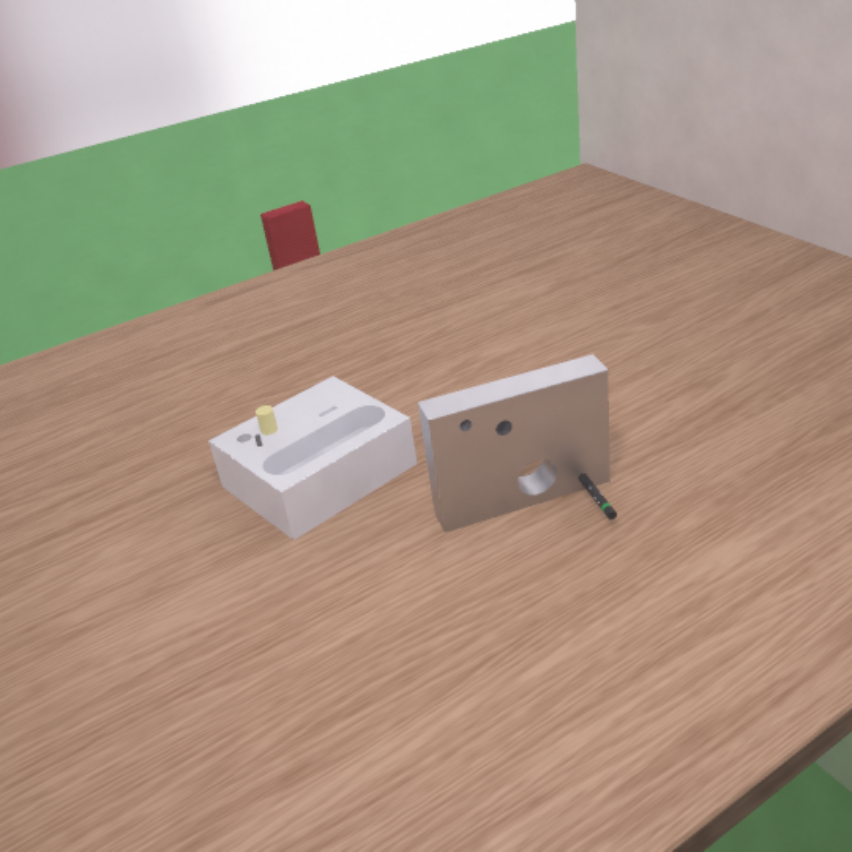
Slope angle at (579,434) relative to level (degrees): 90 degrees
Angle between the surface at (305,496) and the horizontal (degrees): 90 degrees
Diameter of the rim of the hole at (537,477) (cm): 3 centimeters
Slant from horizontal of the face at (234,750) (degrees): 0 degrees
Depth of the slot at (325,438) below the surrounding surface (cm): 2 centimeters
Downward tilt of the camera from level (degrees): 34 degrees
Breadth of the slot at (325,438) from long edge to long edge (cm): 3 centimeters
